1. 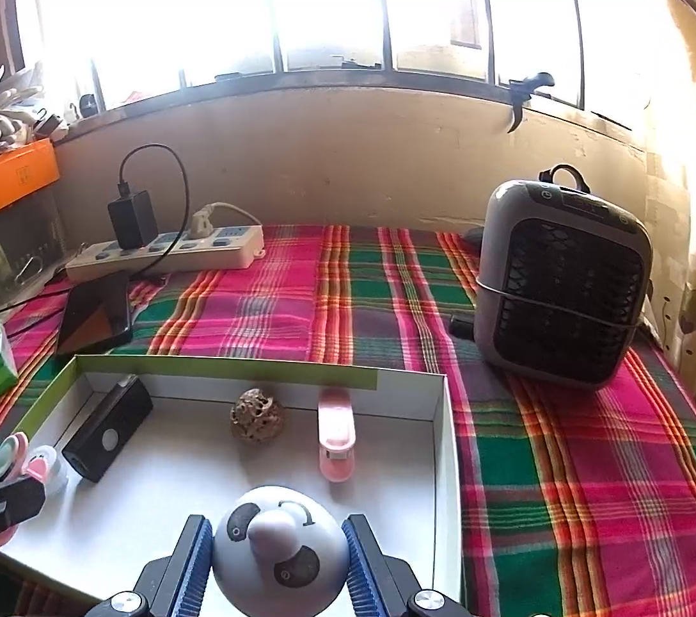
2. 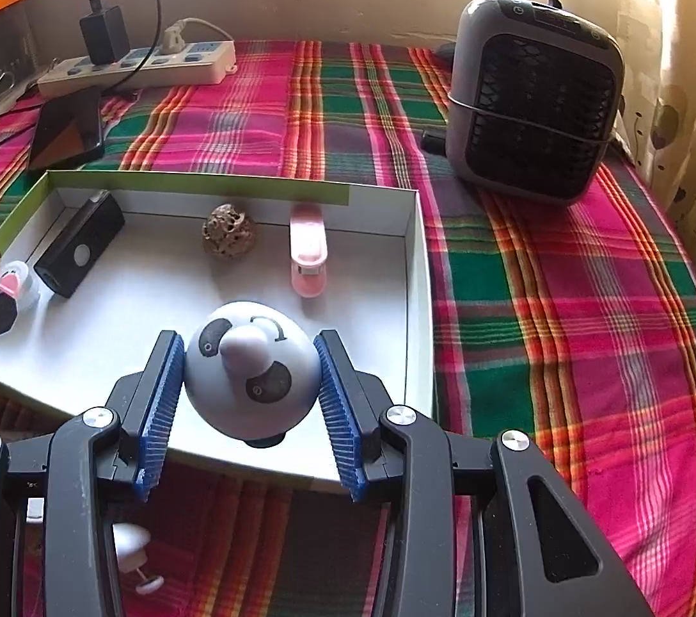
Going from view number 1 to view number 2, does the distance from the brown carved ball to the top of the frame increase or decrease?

Decrease.

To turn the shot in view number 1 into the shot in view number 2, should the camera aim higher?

No.

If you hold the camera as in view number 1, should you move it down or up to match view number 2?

Down.

